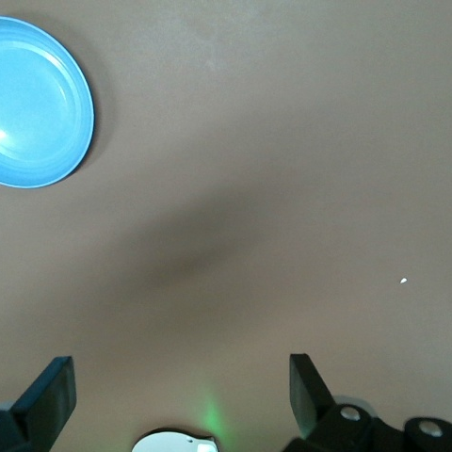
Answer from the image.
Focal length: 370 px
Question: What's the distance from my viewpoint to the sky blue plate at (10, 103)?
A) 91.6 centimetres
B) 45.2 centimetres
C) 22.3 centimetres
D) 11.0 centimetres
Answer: B)

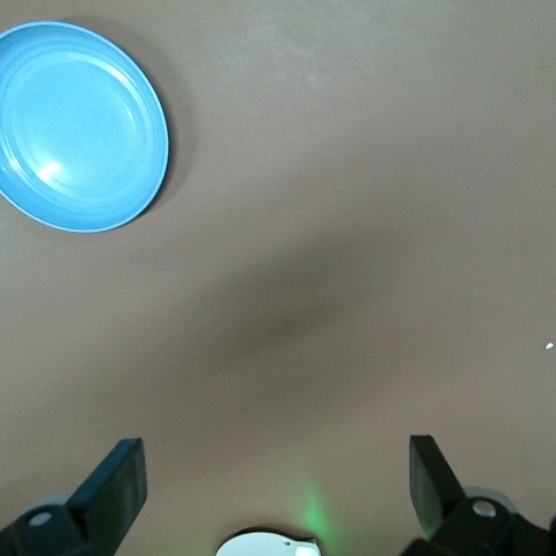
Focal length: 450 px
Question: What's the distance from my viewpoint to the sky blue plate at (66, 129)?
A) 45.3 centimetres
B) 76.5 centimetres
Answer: A)

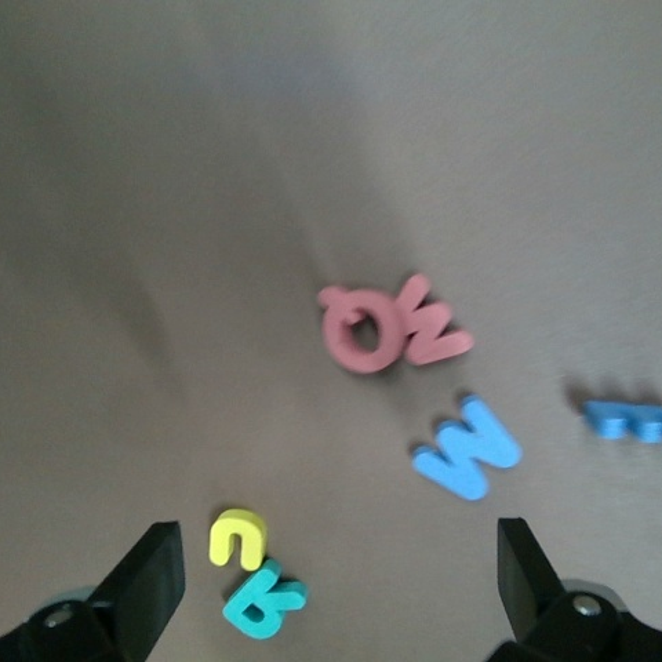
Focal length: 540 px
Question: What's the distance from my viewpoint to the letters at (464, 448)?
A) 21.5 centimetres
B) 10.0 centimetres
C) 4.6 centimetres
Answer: A)

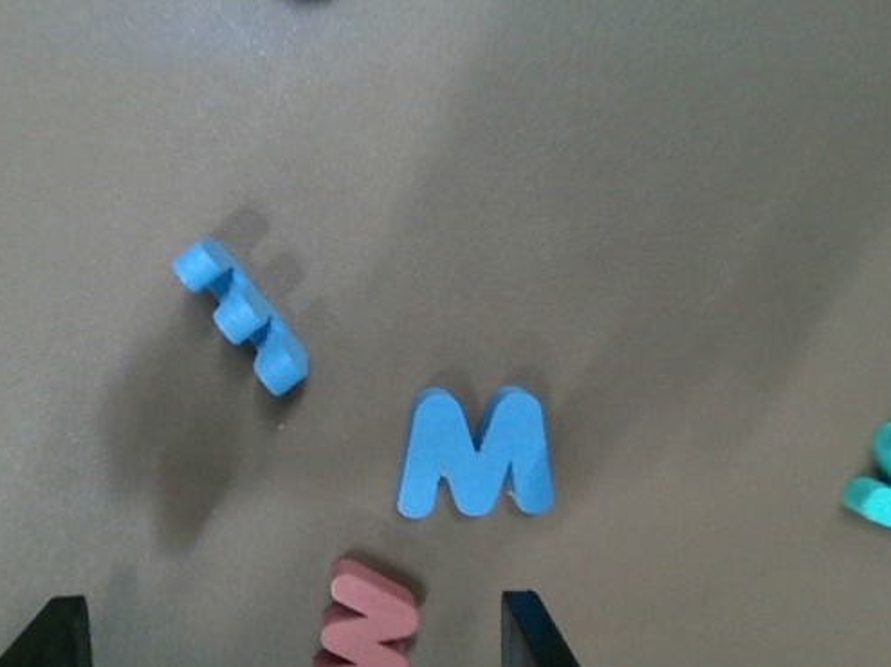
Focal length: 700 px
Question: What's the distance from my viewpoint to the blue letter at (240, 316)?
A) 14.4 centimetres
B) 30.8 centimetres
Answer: A)

